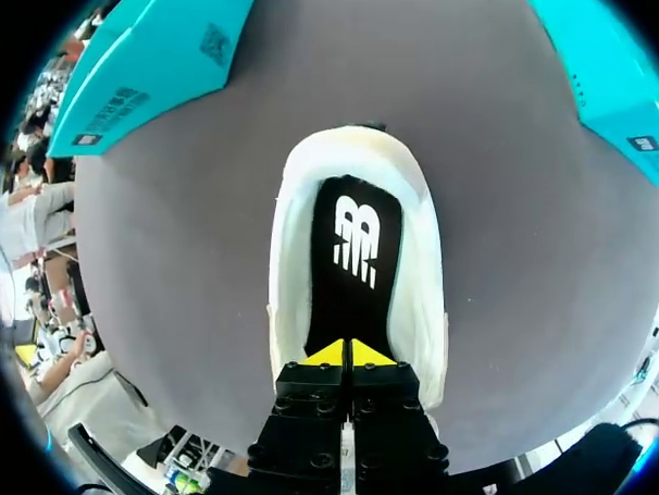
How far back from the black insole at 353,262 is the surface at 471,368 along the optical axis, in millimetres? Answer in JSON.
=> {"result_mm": 49}
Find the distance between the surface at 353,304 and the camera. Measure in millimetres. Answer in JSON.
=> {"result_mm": 142}
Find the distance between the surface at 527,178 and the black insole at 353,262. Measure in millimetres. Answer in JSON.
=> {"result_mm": 185}
